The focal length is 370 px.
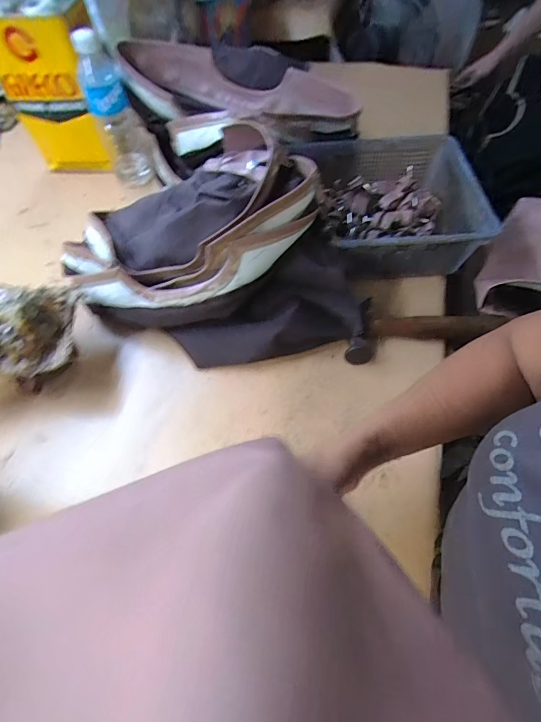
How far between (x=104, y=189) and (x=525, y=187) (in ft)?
2.880

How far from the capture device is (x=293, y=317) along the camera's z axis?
0.449m

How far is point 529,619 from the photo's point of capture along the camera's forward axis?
20.2 cm

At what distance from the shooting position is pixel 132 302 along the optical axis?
45.5 cm

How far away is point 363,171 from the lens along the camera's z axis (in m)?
0.577

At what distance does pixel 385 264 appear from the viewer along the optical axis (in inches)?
19.78

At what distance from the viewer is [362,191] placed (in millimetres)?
576

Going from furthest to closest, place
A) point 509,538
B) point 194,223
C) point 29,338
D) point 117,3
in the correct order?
1. point 117,3
2. point 194,223
3. point 29,338
4. point 509,538

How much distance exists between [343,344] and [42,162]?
719mm

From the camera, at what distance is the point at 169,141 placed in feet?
2.023

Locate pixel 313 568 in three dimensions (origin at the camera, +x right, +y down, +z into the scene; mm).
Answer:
(23, 111, 198)

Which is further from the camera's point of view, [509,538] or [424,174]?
[424,174]

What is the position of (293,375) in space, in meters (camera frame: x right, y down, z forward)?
(0.028, 0.018, 0.463)

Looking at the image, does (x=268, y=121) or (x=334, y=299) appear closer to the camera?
(x=334, y=299)

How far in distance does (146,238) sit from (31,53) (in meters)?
0.361

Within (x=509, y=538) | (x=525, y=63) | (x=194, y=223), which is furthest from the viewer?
(x=525, y=63)

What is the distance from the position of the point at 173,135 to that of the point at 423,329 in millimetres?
497

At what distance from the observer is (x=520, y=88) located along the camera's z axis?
2.982ft

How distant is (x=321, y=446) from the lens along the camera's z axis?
416 millimetres

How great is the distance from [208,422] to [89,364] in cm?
18.7

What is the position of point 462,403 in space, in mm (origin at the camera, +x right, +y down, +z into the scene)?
(159, 36, 309)

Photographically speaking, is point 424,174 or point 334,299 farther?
point 424,174

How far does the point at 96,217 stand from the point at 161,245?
15.6 cm
